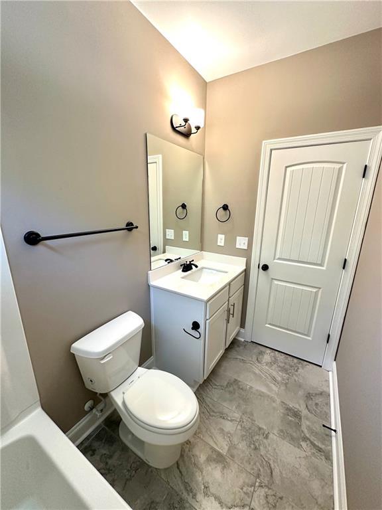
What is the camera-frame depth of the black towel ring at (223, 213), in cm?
211.9
